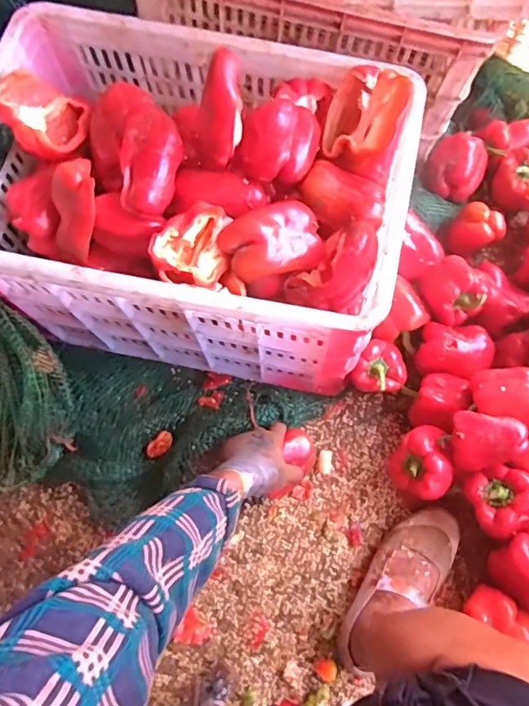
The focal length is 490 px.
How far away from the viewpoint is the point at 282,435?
671mm

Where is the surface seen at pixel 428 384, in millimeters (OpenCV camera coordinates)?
(242, 48, 705)

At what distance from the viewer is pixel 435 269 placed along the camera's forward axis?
2.401ft

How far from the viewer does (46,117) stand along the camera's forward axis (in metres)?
0.65

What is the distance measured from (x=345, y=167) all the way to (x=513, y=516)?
1.621 feet

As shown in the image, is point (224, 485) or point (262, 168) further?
point (262, 168)

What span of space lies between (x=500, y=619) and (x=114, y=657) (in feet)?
1.66

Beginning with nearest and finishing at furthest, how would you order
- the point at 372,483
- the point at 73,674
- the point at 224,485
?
the point at 73,674
the point at 224,485
the point at 372,483

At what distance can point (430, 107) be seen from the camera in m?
0.74

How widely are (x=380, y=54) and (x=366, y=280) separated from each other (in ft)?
1.14

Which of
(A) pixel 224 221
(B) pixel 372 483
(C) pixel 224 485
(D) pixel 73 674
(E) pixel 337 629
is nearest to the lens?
(D) pixel 73 674

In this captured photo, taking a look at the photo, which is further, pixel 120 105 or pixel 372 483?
pixel 372 483

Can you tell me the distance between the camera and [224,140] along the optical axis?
58.2 centimetres

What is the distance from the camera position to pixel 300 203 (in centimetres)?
59.2

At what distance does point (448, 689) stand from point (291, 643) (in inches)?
17.37

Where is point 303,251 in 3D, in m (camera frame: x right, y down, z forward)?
(0.047, -0.119, 0.581)

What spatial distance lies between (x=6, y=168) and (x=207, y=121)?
0.28 metres

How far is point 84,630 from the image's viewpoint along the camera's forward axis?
294 millimetres

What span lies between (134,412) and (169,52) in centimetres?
49.3

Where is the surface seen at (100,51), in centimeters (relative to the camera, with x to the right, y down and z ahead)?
(-21.7, -40.1, 68.1)

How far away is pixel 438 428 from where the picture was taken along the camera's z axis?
0.66 metres

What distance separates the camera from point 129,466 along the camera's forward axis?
716 millimetres

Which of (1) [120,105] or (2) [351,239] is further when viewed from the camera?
(1) [120,105]
